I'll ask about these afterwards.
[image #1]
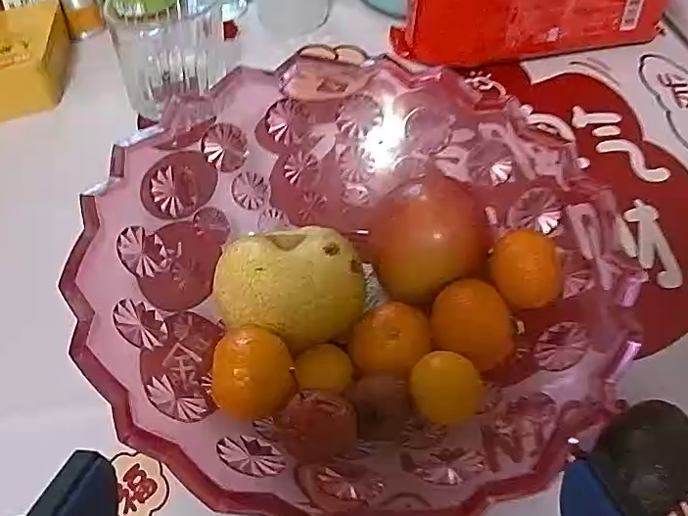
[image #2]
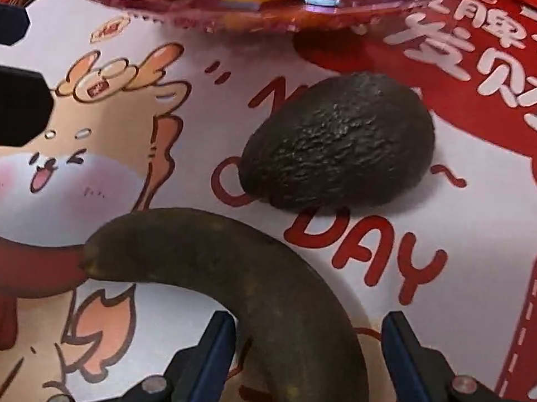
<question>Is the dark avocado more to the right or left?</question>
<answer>Right</answer>
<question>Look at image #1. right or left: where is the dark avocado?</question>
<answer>Right</answer>
